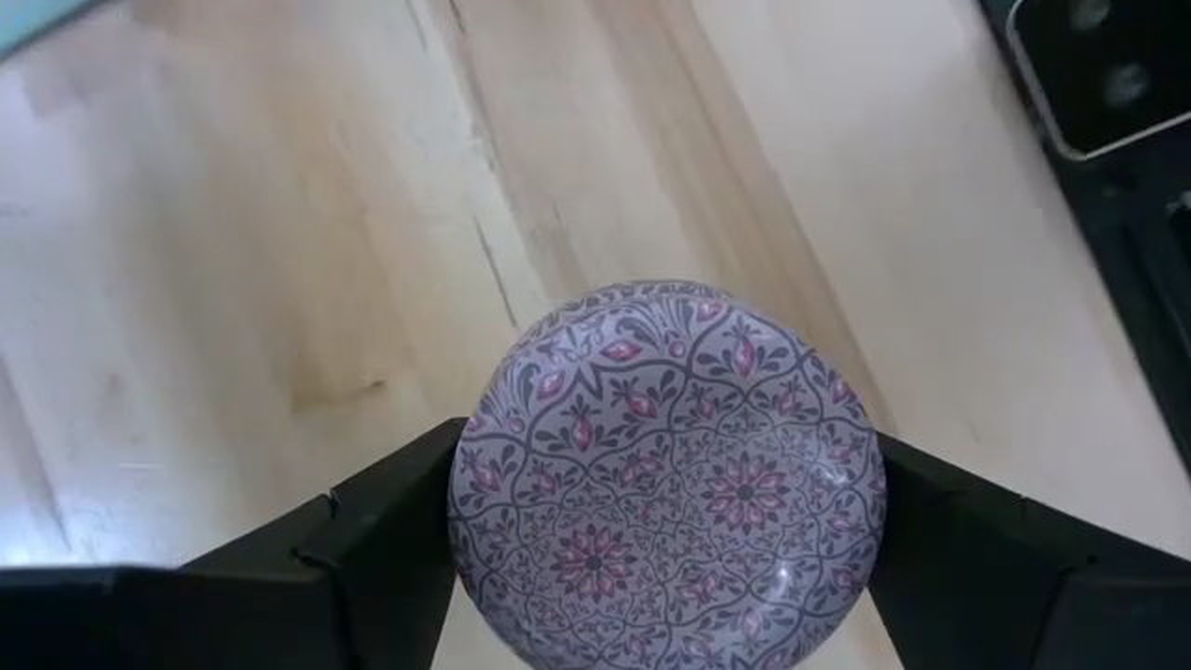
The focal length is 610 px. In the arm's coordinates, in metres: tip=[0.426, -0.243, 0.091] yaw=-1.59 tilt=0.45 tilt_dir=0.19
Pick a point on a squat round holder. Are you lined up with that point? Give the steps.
Squat round holder: at (667, 471)
Where the gripper would land: (656, 446)
Offset right in the image ≈ 0.002 m
Offset up in the image ≈ -0.001 m
Image right, in the arm's axes = (cos(yaw), sin(yaw)) = (cos(-1.59), sin(-1.59)) = (-0.019, -1.000)
Image up, in the arm's axes = (-sin(yaw), cos(yaw)) = (1.000, -0.019)
Move = offset right × image right + offset up × image up = 0.002 × (-0.019, -1.000) + (-0.001) × (1.000, -0.019) = (-0.001, -0.002) m
Target = tip + move = (0.426, -0.243) + (-0.001, -0.002) = (0.425, -0.245) m
Distance to move = √((-0.001)² + (-0.002)²) = 0.002 m
Lined up (within 0.02 m)? 0.002 < 0.02, so yes
